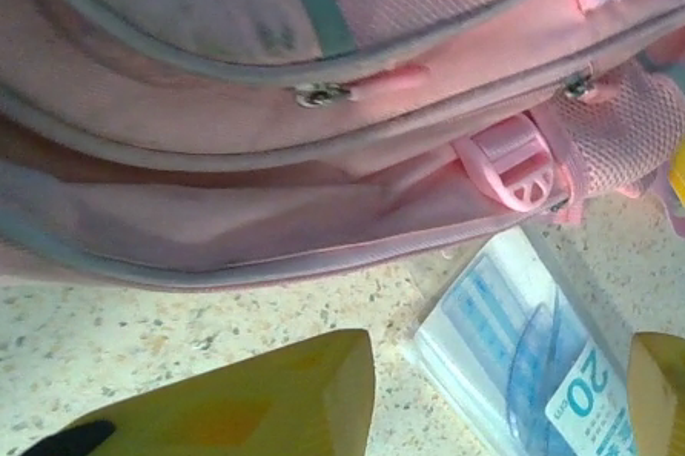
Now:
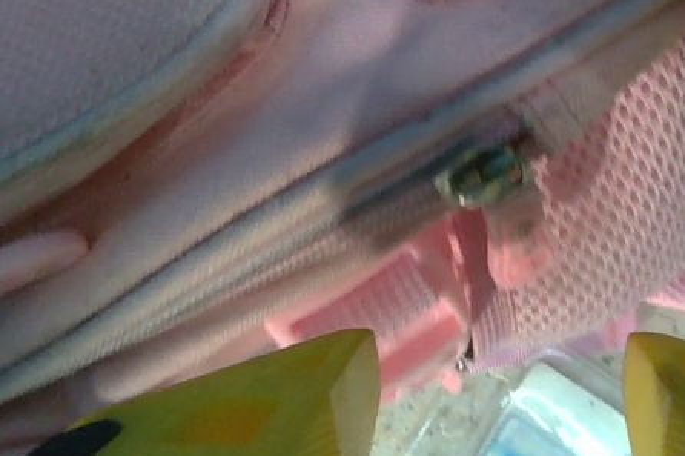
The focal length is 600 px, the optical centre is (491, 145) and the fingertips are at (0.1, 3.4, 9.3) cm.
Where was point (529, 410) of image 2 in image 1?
[496, 254]
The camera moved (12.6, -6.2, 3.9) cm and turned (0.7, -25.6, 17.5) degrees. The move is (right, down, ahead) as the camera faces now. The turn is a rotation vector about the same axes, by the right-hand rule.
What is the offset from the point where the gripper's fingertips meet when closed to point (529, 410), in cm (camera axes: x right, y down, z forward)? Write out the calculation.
Same point in image 1: (496, 254)
Lens distortion: small
With the camera's turn undone = (496, 254) rotated by (-0.7, 25.6, -17.5) degrees = (821, 224)
Parallax in x = 821 - 529 = 292 px
Pixels from centre = 821 - 491 = 330 px
Depth = (focal length * move right - pixels from centre * move ahead) / parallax = (600 * 12.6 - 330 * 3.9) / 292 = (7560 - 1287) / 292 = 6273 / 292 = 21.5 cm
Right of the camera = (x - centre x) * depth / focal length = (529 - 491) * 21.5 / 600 = 1.4 cm
Down from the camera = (y - centre y) * depth / focal length = (410 - 145) * 21.5 / 600 = 9.5 cm
Offset = (right, down, depth) - fingertips = (1.4, 9.5, 21.5) - (0.1, 3.4, 9.3) = (1.3, 6.1, 12.2) cm
Would the fingertips close on that exact spot? no
